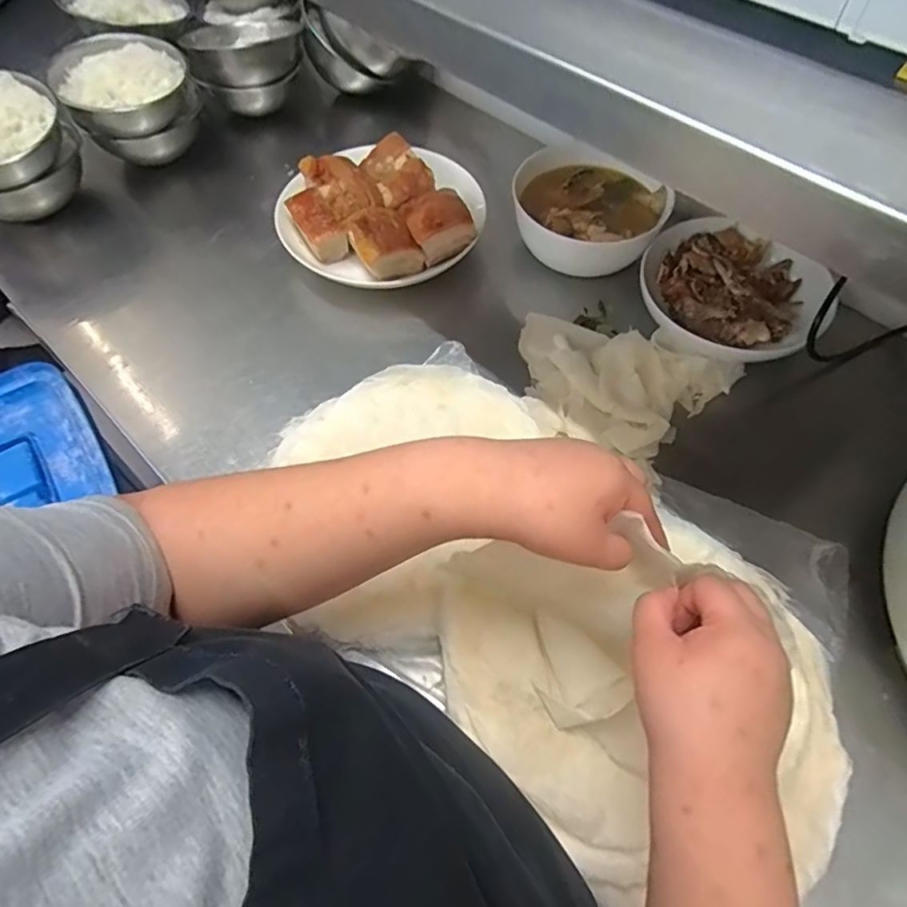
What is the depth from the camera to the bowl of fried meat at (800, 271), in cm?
61.8
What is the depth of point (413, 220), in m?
0.66
